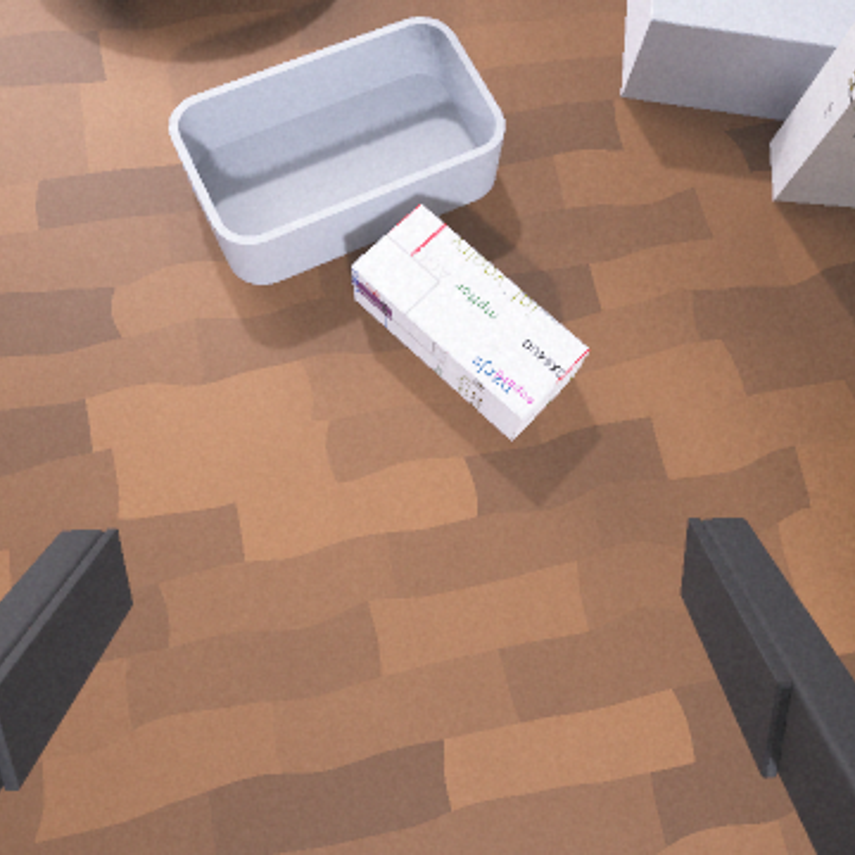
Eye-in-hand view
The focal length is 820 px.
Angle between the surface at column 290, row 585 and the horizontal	0 degrees
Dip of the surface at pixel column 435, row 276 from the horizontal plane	0 degrees
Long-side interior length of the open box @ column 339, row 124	12 centimetres
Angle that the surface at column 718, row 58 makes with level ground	90 degrees
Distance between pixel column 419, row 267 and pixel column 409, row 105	10 centimetres
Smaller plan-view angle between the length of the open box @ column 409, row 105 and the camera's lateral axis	26 degrees
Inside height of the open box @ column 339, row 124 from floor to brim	3 centimetres
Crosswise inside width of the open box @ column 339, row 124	6 centimetres
